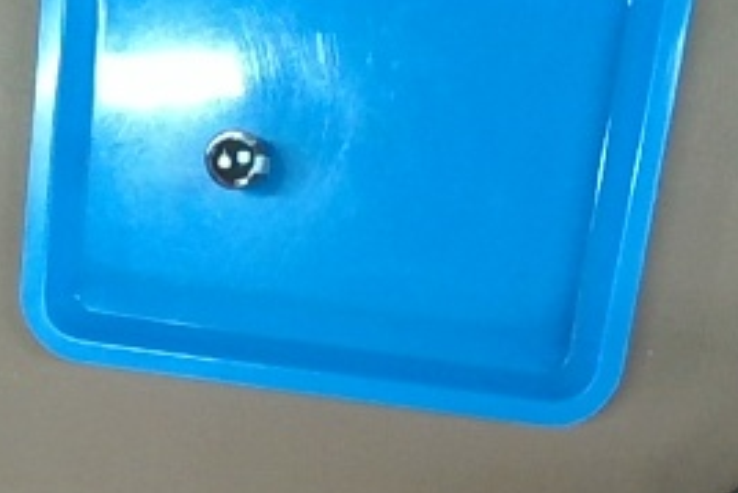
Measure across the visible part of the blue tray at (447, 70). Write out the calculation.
True size ≈ 33.1 cm
Edges: (36, 98), (656, 182)
Size in pixels = √((656 - 36)² + (182 - 98)²) = 626 px
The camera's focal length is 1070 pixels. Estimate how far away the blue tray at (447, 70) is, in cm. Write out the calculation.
Distance from the camera = focal length × true size / size in pixels = 1070 × 33.1 / 626 = 56.6 cm
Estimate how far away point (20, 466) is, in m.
0.634
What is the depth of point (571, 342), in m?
0.604
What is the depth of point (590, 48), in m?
0.575
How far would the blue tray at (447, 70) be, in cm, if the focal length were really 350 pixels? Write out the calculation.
Distance from the camera = focal length × true size / size in pixels = 350 × 33.1 / 626 = 18.5 cm
